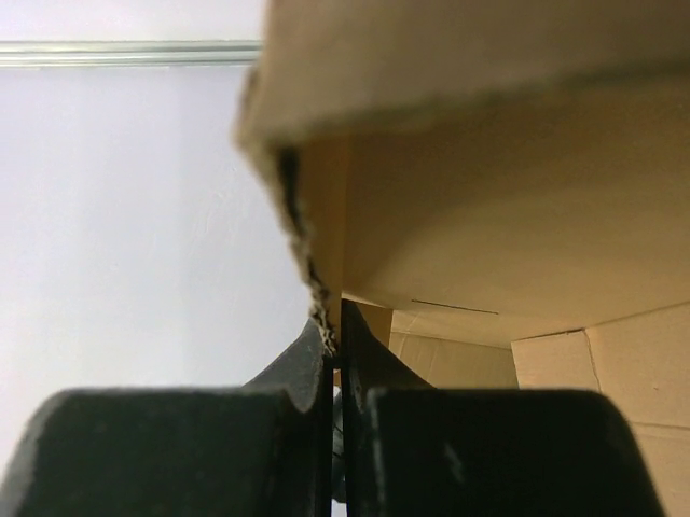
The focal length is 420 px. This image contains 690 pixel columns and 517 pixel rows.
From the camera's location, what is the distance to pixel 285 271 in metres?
0.737

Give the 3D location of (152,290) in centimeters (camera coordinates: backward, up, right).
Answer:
(-71.4, -5.3, -32.4)

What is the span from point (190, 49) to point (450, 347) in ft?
2.291

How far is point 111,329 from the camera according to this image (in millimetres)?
702

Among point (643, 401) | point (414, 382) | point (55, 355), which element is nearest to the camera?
point (414, 382)

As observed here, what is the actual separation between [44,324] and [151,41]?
0.515 m

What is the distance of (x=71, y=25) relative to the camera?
0.679 m

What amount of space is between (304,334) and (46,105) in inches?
33.34

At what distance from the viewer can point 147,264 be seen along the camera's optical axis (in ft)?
2.351

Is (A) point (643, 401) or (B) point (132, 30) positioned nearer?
(A) point (643, 401)

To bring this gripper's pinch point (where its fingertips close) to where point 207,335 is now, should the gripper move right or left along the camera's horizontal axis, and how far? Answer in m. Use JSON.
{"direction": "left", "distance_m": 0.228}

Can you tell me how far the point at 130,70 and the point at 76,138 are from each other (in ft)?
0.505

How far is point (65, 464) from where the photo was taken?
1.19 inches

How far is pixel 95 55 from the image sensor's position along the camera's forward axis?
0.722 m

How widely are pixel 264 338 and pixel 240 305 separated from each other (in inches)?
2.77

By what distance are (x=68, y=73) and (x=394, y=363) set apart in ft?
2.893

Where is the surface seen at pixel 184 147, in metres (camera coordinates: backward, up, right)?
(-0.740, 0.198, -0.279)

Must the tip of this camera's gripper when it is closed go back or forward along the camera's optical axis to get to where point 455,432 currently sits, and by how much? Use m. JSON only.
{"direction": "back", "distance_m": 0.117}

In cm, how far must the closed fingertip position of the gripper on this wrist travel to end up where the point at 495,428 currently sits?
11.8

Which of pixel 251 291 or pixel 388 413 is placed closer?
pixel 388 413

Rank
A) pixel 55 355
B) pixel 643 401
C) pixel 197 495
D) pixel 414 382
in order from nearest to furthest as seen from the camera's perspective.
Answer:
pixel 197 495, pixel 414 382, pixel 643 401, pixel 55 355

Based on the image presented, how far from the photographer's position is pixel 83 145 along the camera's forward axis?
2.378ft

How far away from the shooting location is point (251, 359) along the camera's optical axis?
71.9 centimetres

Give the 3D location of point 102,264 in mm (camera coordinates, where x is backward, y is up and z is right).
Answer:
(-710, -9, -407)

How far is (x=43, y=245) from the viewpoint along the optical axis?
704mm

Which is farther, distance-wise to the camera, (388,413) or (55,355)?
(55,355)

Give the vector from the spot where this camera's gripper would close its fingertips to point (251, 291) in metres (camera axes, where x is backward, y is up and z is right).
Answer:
(-0.580, -0.037, -0.156)
